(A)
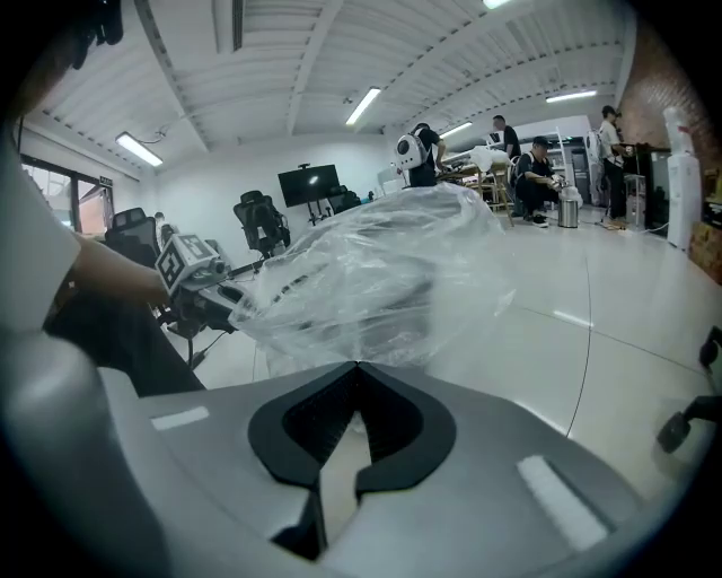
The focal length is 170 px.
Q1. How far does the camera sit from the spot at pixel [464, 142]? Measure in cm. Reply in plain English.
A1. 440 cm or so.

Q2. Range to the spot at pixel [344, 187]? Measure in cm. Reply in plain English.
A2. Roughly 322 cm.

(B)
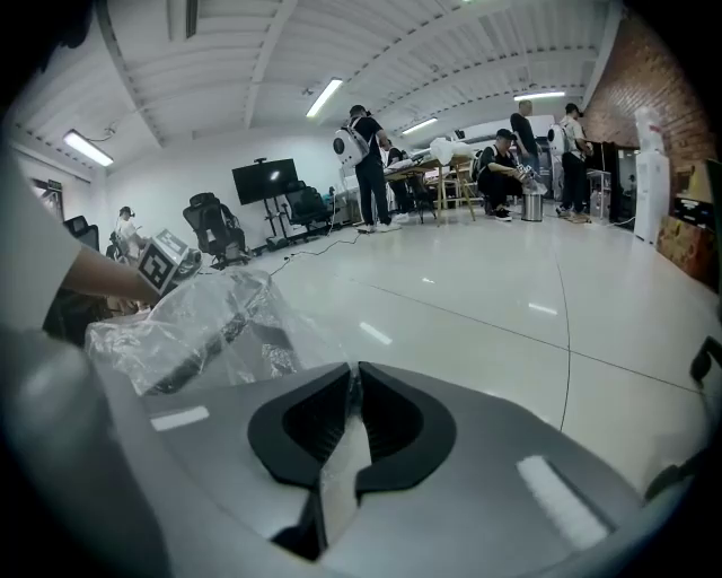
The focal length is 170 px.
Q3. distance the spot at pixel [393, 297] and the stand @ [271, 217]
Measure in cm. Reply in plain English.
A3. I'd say 333 cm.

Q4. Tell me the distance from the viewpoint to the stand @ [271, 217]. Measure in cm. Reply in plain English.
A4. Depth: 301 cm.

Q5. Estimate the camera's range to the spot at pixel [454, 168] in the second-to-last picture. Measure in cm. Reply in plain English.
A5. Its depth is about 166 cm.

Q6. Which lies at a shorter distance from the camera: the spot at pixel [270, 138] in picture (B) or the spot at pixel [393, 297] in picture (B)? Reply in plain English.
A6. Closer: the spot at pixel [393, 297] in picture (B)

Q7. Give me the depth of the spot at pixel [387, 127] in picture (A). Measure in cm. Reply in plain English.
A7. I'd estimate 383 cm.

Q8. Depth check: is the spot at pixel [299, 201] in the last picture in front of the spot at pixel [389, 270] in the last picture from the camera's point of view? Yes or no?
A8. no

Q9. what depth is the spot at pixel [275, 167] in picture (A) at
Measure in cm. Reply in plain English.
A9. 310 cm.

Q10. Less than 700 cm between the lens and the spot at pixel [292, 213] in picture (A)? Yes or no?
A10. yes

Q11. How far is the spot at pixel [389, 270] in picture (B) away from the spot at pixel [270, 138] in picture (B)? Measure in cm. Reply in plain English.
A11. ~430 cm

